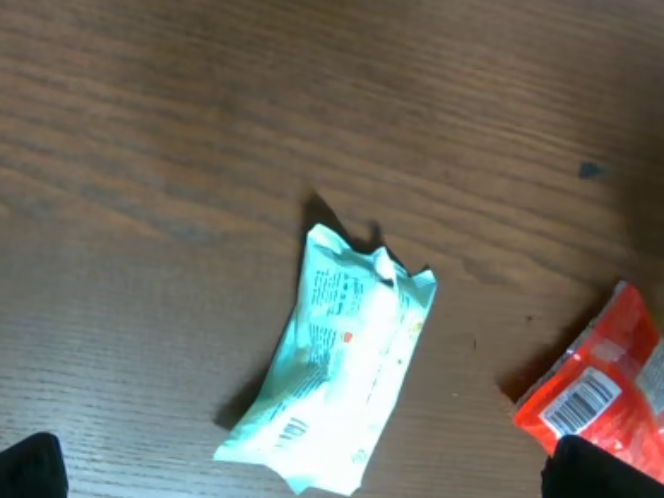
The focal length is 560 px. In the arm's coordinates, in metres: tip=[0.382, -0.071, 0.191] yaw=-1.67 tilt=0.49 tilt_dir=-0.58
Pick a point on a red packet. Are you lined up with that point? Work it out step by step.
Red packet: pixel (613, 396)
Going straight down, the gripper lands at: (204, 323)
Gap right in the picture ≈ 0.223 m
Gap up in the picture ≈ -0.040 m
Picture right, in the arm's axes = (cos(yaw), sin(yaw)) = (cos(-1.67), sin(-1.67)) = (-0.099, -0.995)
Picture up, in the arm's axes = (-sin(yaw), cos(yaw)) = (0.995, -0.099)
Move = gap right × picture right + gap up × picture up = 0.223 × (-0.099, -0.995) + (-0.040) × (0.995, -0.099) = (-0.062, -0.218) m
Goal = tip + move = (0.382, -0.071) + (-0.062, -0.218) = (0.320, -0.289) m
Distance to move = √((-0.062)² + (-0.218)²) = 0.227 m
Lined up (within 0.02 m)? 0.227 ≥ 0.02, so no
